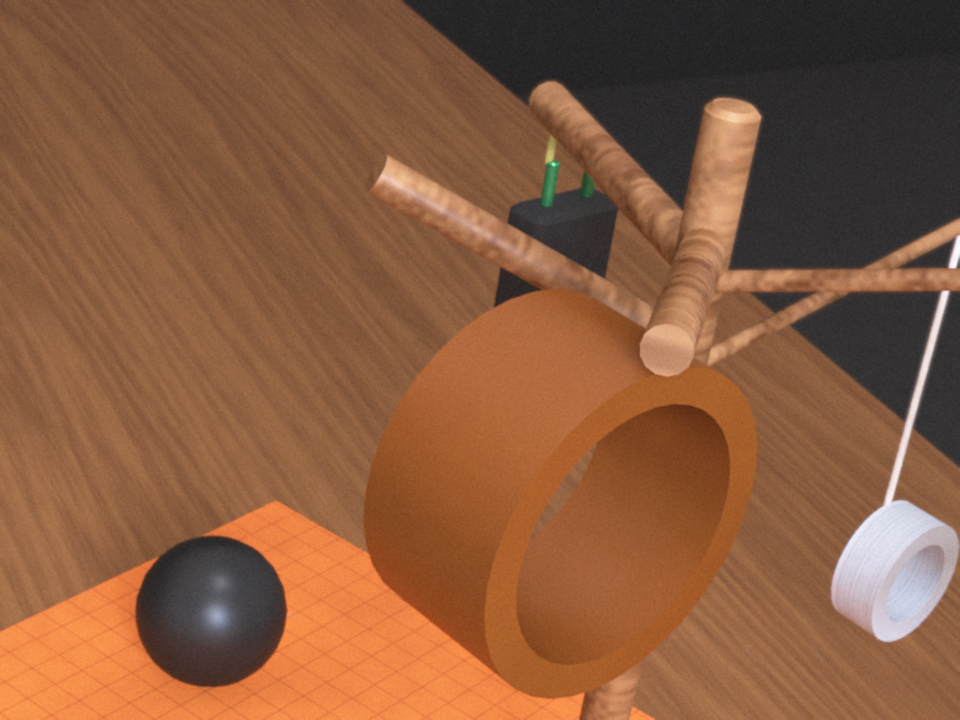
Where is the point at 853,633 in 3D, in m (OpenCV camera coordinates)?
(0.159, 0.117, 0.874)

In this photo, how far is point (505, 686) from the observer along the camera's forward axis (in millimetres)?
803

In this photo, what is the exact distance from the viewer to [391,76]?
55.64 inches

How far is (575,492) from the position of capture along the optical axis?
0.585 metres

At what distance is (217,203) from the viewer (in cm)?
117.9

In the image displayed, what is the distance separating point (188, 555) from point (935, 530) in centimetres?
27.1

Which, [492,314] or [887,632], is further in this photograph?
[887,632]

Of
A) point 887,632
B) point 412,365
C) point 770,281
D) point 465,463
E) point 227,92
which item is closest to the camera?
point 465,463

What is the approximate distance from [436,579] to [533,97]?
215 mm

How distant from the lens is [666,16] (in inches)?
142.22

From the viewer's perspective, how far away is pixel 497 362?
1.677 feet

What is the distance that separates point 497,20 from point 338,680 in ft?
8.870

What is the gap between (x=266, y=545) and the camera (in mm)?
868

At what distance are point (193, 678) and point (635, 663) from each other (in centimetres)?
25.1

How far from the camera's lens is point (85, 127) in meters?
1.252

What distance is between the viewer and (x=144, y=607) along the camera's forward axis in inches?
29.68

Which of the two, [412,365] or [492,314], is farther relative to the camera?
[412,365]

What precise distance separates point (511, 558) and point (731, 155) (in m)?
0.143

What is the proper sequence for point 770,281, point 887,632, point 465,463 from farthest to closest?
1. point 887,632
2. point 770,281
3. point 465,463

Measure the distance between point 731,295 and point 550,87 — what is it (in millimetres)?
517

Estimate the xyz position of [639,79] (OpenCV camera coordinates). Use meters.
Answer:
(0.284, -0.499, 3.645)

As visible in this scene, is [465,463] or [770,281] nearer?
[465,463]

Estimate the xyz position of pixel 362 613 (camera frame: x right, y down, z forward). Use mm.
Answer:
(-48, 103, 834)
